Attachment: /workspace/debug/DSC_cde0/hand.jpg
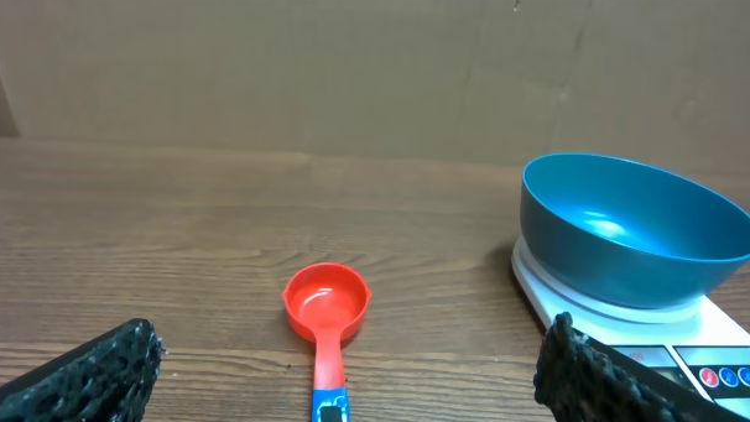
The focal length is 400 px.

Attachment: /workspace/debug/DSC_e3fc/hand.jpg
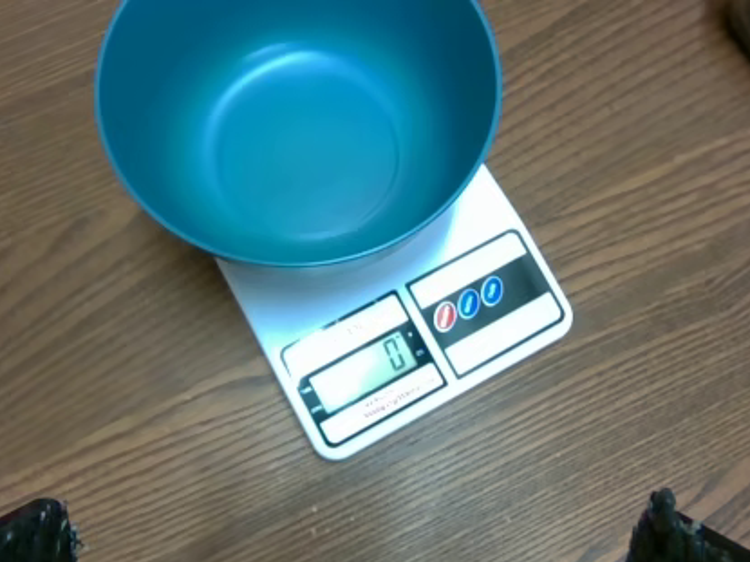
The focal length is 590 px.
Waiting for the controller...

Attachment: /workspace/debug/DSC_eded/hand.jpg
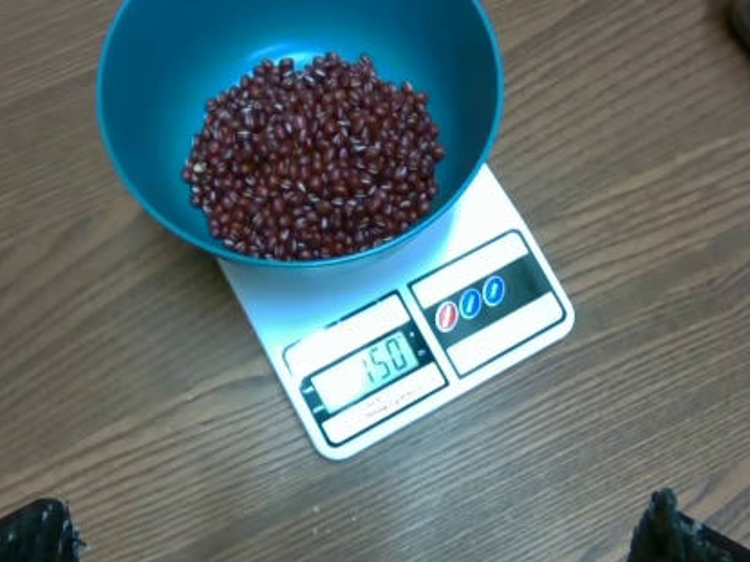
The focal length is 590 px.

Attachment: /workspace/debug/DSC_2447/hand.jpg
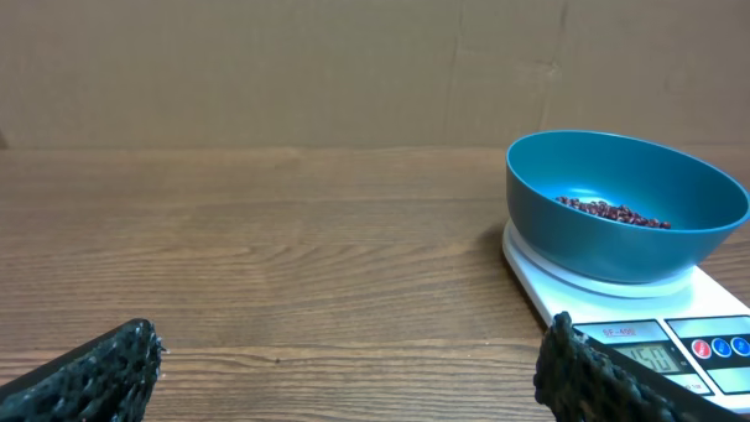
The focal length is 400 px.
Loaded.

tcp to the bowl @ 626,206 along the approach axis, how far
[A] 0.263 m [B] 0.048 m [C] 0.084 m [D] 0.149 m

[A] 0.263 m

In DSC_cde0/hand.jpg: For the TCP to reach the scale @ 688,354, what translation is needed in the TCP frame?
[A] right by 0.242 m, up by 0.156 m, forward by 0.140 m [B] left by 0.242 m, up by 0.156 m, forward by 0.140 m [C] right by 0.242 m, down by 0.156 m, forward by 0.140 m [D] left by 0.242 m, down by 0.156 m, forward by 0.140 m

[C] right by 0.242 m, down by 0.156 m, forward by 0.140 m

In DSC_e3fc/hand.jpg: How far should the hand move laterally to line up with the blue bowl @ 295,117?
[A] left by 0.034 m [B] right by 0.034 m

[A] left by 0.034 m

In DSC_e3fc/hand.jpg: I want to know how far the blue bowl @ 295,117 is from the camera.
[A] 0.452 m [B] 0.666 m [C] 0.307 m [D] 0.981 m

[C] 0.307 m

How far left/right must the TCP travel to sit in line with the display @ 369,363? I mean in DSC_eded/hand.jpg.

Right by 0.005 m

